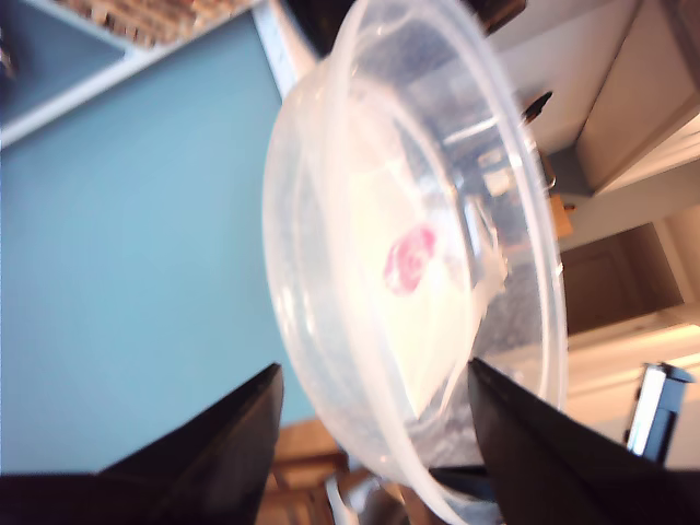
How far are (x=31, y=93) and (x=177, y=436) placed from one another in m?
0.52

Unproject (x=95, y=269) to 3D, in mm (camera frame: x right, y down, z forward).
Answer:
(-285, -3, 533)

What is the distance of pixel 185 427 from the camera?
3.79 inches

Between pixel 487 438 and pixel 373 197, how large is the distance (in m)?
0.17

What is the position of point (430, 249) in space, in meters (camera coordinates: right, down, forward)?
(0.043, -0.014, 0.310)

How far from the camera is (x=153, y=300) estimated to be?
1.674 feet

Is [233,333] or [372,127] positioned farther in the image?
[233,333]

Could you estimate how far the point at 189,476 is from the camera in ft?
0.26

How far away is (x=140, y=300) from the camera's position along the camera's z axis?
51.6 cm

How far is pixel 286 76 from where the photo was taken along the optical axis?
440 mm

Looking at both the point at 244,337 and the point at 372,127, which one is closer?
the point at 372,127

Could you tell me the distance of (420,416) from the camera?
274 millimetres

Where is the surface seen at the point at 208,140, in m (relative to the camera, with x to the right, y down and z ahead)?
(-0.147, -0.127, 0.476)

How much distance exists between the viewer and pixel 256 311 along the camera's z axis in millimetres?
469

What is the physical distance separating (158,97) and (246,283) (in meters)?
0.21

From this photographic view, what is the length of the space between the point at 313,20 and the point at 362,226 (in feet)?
1.06

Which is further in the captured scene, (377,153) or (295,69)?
(295,69)

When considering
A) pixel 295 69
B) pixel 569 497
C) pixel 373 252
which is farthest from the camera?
pixel 295 69

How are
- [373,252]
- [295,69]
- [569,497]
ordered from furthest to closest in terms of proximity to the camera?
1. [295,69]
2. [373,252]
3. [569,497]

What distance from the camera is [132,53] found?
1.326 ft

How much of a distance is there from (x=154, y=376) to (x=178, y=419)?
0.168ft

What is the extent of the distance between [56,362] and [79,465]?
0.12 meters

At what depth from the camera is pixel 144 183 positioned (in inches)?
19.84
